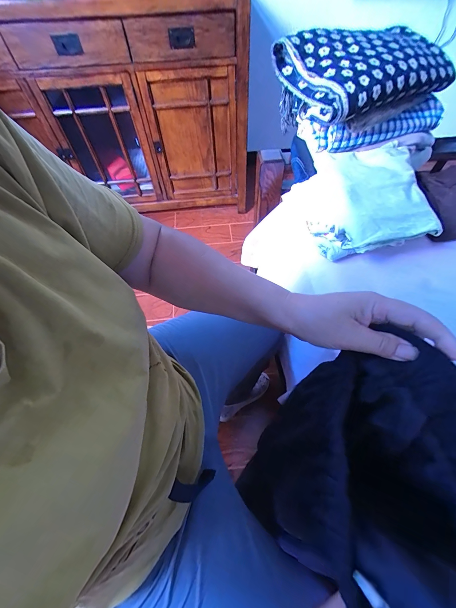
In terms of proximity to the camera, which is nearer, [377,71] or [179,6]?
[377,71]

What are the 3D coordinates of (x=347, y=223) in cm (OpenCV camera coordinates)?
(22.1, -14.8, 48.3)

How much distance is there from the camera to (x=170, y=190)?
1.418m

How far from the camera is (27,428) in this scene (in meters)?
0.161

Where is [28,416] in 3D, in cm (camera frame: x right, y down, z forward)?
(-12.2, 6.9, 16.3)

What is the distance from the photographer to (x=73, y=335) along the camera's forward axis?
7.71 inches

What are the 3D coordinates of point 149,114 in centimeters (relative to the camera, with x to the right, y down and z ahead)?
(-33.6, -81.4, 114.3)

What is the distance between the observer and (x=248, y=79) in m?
1.066

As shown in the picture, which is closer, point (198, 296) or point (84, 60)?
point (198, 296)

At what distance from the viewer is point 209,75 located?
1.072 metres

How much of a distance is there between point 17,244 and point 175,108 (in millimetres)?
1249

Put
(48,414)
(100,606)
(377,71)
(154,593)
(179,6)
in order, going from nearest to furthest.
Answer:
(48,414) < (100,606) < (154,593) < (377,71) < (179,6)

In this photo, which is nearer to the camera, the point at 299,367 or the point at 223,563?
the point at 223,563

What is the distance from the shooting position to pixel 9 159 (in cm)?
17.0

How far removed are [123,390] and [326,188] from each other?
20.77 inches

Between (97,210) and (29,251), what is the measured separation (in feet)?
0.283

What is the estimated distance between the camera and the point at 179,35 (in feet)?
3.157

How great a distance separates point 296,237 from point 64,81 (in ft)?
3.647

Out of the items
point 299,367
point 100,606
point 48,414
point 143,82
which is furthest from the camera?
point 143,82

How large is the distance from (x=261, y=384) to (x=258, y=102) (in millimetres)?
1124

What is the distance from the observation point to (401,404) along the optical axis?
21.2 centimetres

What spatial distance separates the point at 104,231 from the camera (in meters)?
0.249

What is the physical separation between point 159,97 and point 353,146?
3.061 ft
